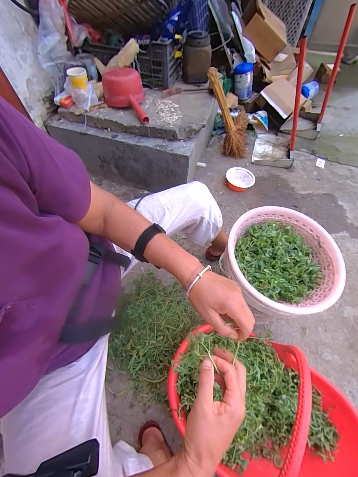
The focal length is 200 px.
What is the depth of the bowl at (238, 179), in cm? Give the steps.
Endpoints: (226, 179), (255, 179)
Actual size ~ 17.9 cm
Size in pixels = 255 - 226 = 29 px
Distance from the camera = focal length * actual size / size in pixels = 200 * 17.9 / 29 = 123.4 cm
